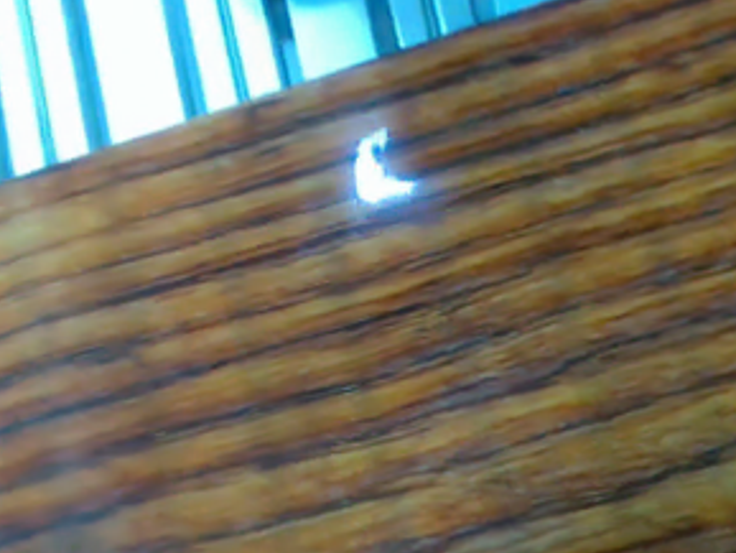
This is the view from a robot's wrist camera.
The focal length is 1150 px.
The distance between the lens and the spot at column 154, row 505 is 16.9 inches.
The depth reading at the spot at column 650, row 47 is 17.1 inches.
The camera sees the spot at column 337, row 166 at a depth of 17.6 inches.
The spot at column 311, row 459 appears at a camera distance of 16.7 inches.
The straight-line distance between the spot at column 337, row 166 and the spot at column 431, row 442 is 4.4 inches.
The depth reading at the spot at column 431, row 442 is 16.4 inches.
